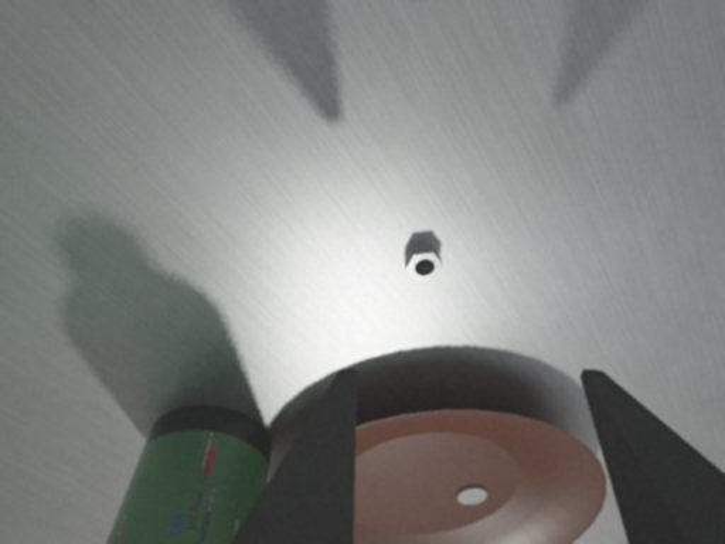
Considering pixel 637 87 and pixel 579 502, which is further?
pixel 579 502

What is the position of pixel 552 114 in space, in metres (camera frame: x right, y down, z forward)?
(0.064, -0.053, 0.156)

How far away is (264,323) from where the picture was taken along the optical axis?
0.204 metres

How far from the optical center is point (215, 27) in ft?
0.450

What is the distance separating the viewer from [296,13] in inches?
5.35

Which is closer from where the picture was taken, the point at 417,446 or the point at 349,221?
the point at 349,221

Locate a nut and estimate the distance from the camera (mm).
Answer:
(426, 269), 187 mm

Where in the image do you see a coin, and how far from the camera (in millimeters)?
(472, 495), 281 millimeters

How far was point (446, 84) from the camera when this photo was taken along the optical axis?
149mm

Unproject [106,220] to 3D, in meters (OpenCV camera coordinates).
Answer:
(-0.095, -0.019, 0.172)

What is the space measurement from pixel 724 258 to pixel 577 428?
0.117 m

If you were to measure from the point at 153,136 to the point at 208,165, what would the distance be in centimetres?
1.9

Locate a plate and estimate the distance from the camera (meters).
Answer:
[465,452], 0.259 meters

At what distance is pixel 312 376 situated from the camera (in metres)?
0.225

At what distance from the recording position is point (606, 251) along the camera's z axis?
189 mm

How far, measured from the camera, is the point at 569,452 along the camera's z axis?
0.237 meters

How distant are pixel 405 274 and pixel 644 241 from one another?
9.7 cm

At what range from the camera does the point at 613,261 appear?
0.192 meters

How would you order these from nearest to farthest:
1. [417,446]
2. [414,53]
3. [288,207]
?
[414,53] < [288,207] < [417,446]

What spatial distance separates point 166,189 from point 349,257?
7.2 cm
